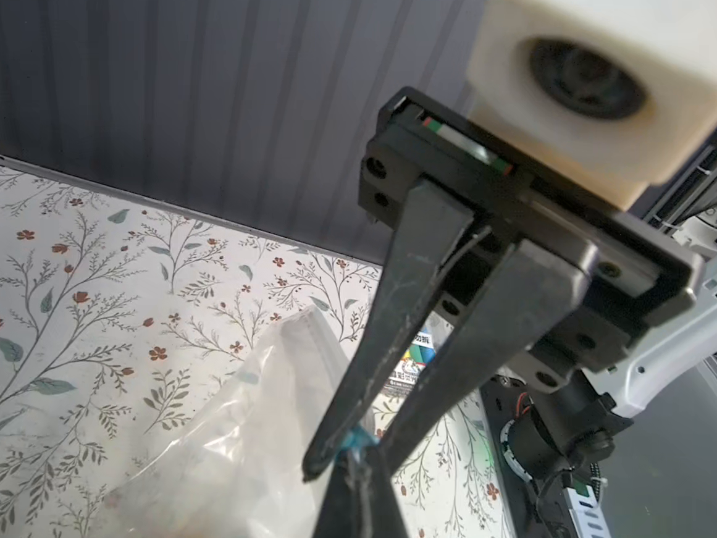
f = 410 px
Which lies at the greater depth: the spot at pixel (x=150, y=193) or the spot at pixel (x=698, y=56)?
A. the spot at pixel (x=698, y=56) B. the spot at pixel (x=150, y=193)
B
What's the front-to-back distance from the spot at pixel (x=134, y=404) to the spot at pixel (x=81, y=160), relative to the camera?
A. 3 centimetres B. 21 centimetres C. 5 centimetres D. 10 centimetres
B
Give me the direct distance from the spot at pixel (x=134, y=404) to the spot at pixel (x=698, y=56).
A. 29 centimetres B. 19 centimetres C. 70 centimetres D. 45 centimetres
D
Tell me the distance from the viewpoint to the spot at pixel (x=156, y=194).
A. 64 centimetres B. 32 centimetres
A
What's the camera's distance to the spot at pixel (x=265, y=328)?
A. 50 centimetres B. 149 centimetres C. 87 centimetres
A
